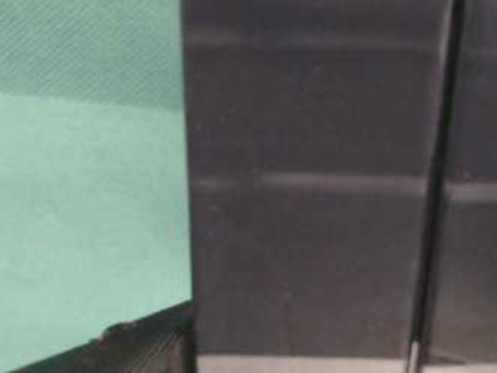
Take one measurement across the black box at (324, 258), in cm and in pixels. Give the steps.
Actual size ≈ 3.0 cm
Edge pixels: (193, 258), (422, 258)
Apparent size = 422 - 193 = 229 px
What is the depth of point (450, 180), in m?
0.121
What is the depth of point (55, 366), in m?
0.118
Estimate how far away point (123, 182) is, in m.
0.257
